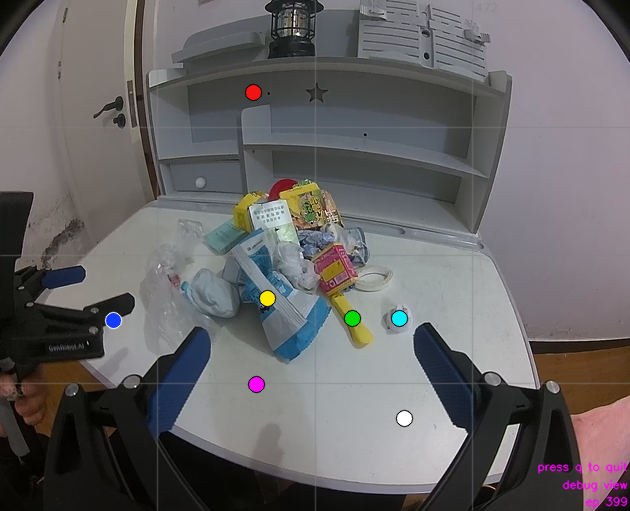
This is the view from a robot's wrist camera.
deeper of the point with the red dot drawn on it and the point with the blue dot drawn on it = point with the red dot drawn on it
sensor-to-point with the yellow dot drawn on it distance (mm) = 225
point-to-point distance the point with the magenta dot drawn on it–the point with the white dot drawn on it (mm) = 142
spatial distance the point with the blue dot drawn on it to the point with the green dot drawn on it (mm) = 230
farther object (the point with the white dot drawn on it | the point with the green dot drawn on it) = point with the green dot drawn on it
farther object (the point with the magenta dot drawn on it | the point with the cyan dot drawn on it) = point with the cyan dot drawn on it
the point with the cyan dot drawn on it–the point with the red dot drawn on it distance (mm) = 576
